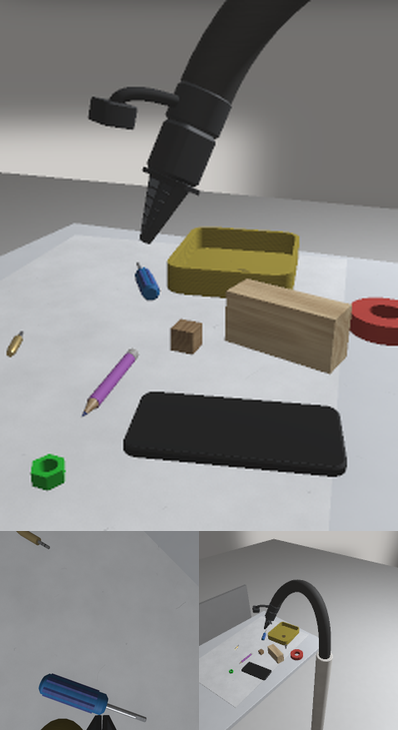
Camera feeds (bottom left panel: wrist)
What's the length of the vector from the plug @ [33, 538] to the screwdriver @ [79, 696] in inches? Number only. 7
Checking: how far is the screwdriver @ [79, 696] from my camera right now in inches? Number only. 6
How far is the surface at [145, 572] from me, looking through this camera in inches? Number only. 8
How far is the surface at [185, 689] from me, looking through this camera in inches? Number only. 7
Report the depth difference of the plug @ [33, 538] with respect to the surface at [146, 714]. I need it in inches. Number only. 1
